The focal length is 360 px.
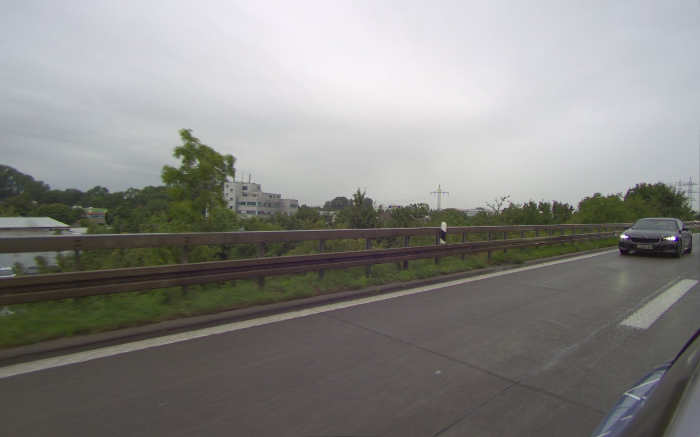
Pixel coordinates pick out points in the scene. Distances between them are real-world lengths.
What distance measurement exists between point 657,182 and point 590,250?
6209 cm

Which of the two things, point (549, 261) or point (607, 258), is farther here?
point (607, 258)

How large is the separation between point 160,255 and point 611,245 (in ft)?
64.8

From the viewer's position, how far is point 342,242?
39.5 feet

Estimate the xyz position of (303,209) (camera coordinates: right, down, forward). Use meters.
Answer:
(-4.99, -0.61, 43.48)

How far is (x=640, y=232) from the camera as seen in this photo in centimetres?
1448

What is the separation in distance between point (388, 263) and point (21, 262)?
840 centimetres

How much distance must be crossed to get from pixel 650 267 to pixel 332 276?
9397mm

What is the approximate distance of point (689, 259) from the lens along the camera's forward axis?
12543 millimetres

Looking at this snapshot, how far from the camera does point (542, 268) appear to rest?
400 inches

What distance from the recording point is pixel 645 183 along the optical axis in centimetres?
6015

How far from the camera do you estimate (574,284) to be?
7.89 metres

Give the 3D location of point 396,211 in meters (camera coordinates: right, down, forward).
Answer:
(6.01, -0.34, 42.89)

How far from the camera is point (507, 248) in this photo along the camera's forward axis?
41.1 feet

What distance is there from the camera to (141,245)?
5055 mm

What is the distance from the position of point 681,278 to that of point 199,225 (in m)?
11.9

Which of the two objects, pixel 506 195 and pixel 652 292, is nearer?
pixel 652 292

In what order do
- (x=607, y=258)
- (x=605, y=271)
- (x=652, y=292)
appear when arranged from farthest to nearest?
(x=607, y=258), (x=605, y=271), (x=652, y=292)

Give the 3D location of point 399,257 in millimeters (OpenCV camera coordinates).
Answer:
(1216, 948, 8216)

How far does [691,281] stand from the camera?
330 inches

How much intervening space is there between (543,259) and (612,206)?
33349 mm

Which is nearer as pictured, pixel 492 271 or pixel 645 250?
pixel 492 271

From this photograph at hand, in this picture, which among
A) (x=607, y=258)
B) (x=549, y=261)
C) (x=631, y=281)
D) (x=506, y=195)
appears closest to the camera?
(x=631, y=281)
